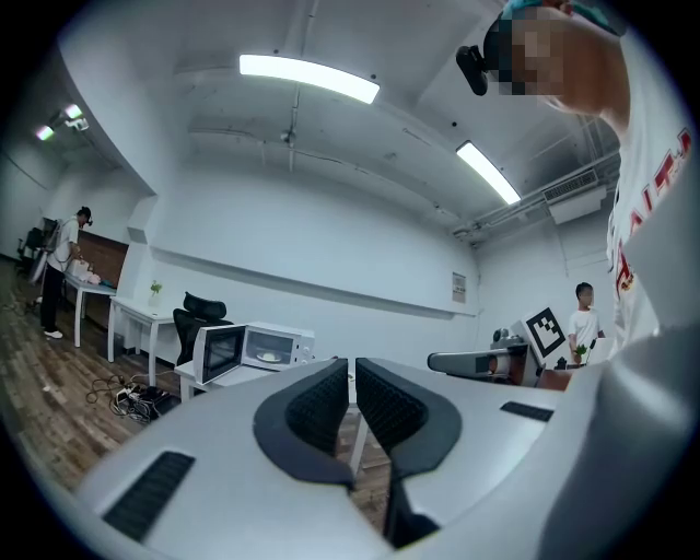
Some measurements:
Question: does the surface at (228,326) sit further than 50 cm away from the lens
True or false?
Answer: True

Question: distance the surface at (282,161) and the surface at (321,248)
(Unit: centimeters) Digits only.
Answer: 146.4

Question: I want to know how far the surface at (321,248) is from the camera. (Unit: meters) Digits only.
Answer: 2.093

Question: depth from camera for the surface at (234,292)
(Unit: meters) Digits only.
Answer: 1.792

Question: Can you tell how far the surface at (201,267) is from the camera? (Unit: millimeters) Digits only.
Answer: 1685

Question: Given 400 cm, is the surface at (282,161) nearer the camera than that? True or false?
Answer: True

